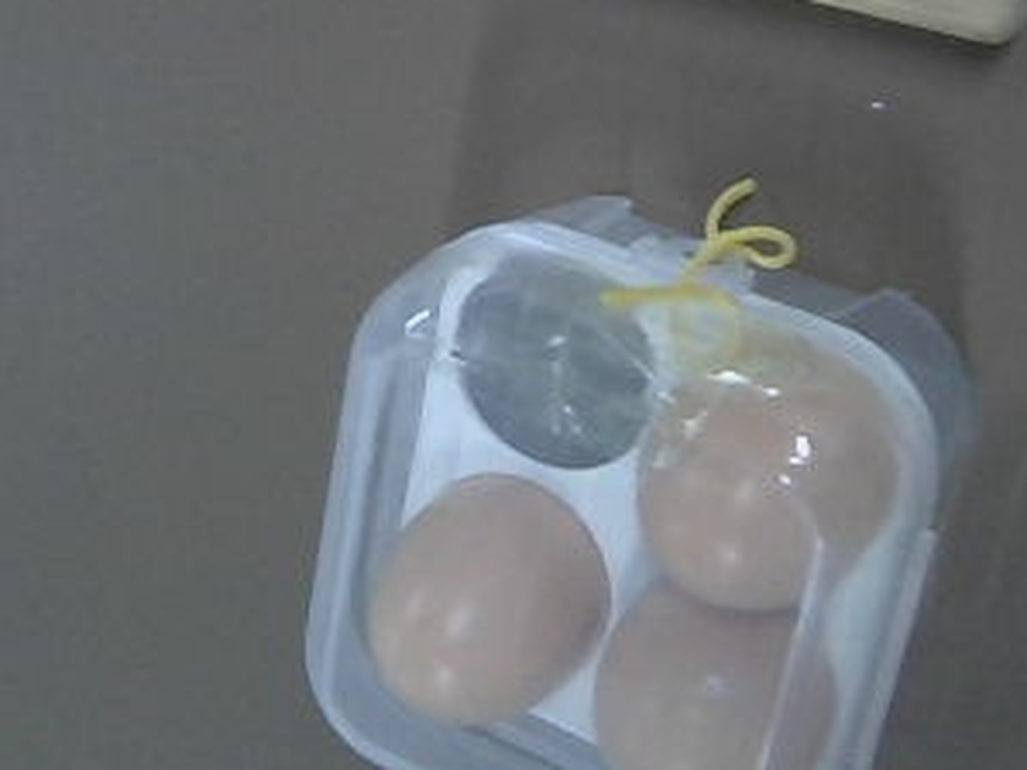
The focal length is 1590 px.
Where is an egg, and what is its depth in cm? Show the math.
Position in the image: (492, 596)
Edges: (397, 691), (572, 516)
Apparent size = √((572 − 397)² + (691 − 516)²) = 247 px
Physical size ≈ 4.5 cm
Depth = focal length × physical size / apparent size = 1590 × 4.5 / 247 = 29.0 cm
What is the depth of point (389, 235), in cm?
34.7
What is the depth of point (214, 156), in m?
0.367
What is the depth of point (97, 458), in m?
0.403
